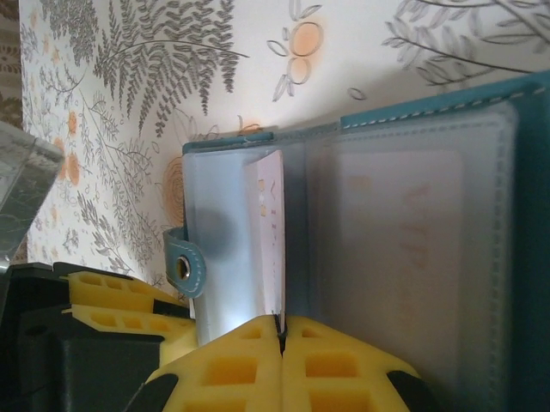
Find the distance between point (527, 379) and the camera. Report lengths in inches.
Close to 2.8 in.
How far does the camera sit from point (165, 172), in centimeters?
About 18.4 cm.
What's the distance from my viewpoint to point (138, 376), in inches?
5.0 in, roughly.
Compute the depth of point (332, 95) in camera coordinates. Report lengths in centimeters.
Around 10.7 cm.
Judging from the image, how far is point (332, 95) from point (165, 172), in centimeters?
Just about 11.2 cm.
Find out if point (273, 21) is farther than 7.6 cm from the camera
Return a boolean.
true
